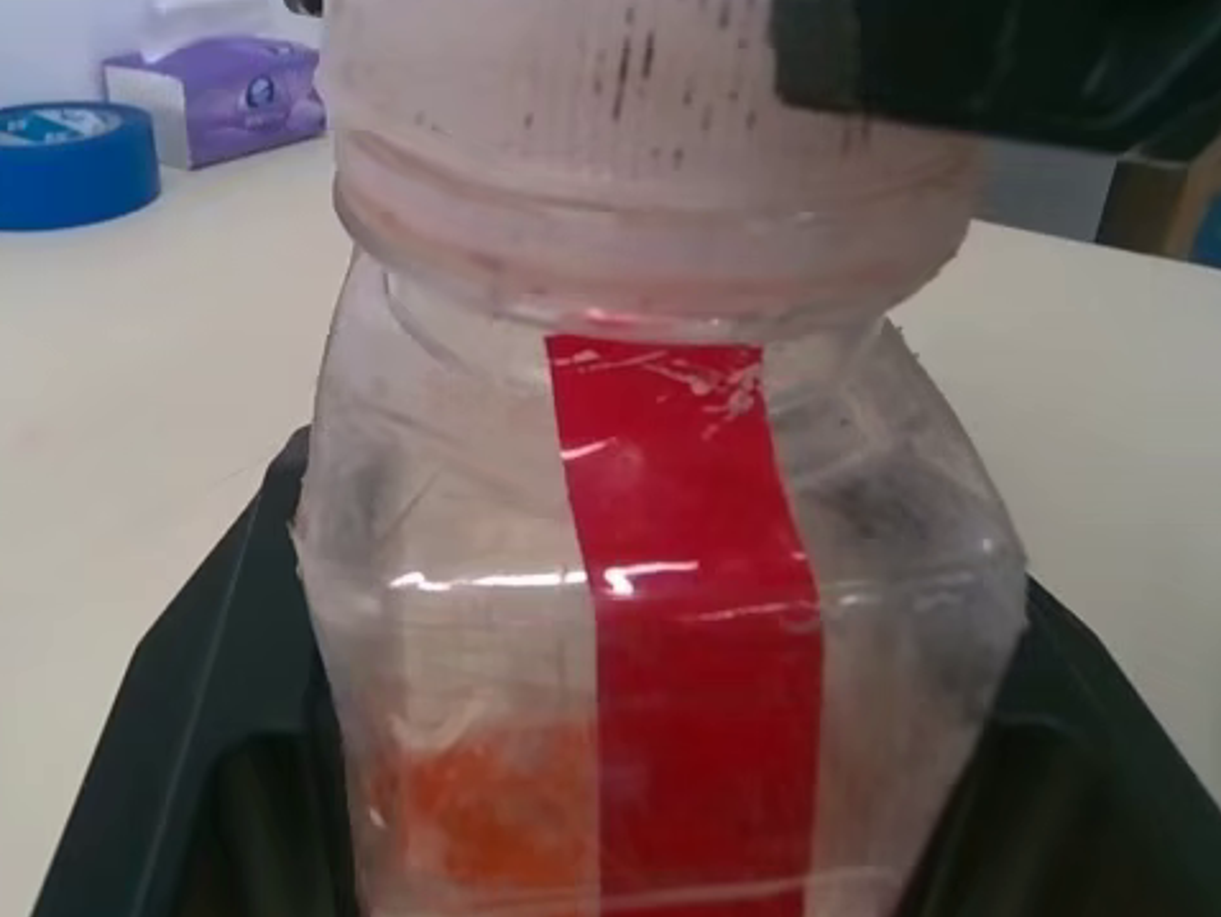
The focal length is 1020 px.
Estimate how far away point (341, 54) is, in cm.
6.2
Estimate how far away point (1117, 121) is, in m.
0.056
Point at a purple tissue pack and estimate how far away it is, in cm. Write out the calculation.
Pixel: (228, 98)
Edges: (205, 39), (228, 159)
Size in pixels = sqrt((228 - 205)**2 + (159 - 39)**2) = 122 px
Physical size ~ 8.0 cm
Depth = focal length * physical size / size in pixels = 1020 * 8.0 / 122 = 66.9 cm
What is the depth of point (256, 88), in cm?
65.8
